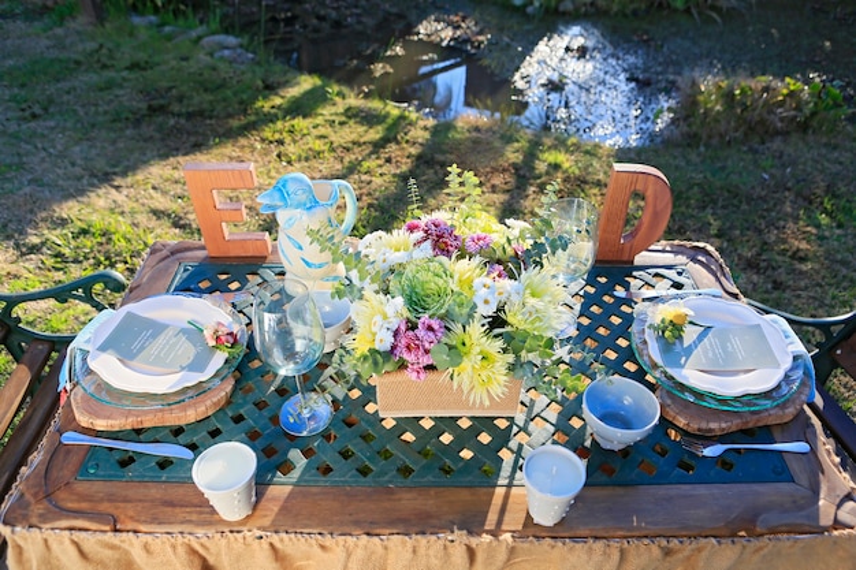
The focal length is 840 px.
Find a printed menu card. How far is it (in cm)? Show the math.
Pixel: (719, 349)
Opposite edges: (659, 349), (771, 349)
Size in the image = 771 - 659 = 112 px
True size ~ 19.0 cm
Distance from the camera = focal length * true size / size in the image = 840 * 19.0 / 112 = 142.5 cm
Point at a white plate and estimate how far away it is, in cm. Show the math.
Pixel: (729, 377)
Opposite edges: (646, 328), (788, 368)
Size in the image = sqrt((788 - 646)**2 + (368 - 328)**2) = 148 px
True size ~ 24.2 cm
Distance from the camera = focal length * true size / size in the image = 840 * 24.2 / 148 = 137.4 cm
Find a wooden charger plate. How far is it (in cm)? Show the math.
Pixel: (148, 416)
Opposite edges: (74, 416), (227, 401)
Size in the image = sqrt((227 - 74)**2 + (416 - 401)**2) = 154 px
True size ~ 24.3 cm
Distance from the camera = focal length * true size / size in the image = 840 * 24.3 / 154 = 132.5 cm
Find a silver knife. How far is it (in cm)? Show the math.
Pixel: (129, 444)
Opposite edges: (59, 438), (192, 453)
Size in the image = sqrt((192 - 59)**2 + (453 - 438)**2) = 134 px
True size ~ 20.4 cm
Distance from the camera = focal length * true size / size in the image = 840 * 20.4 / 134 = 127.9 cm
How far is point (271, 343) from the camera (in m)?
1.263
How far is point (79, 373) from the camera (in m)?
1.360
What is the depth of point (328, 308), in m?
1.498
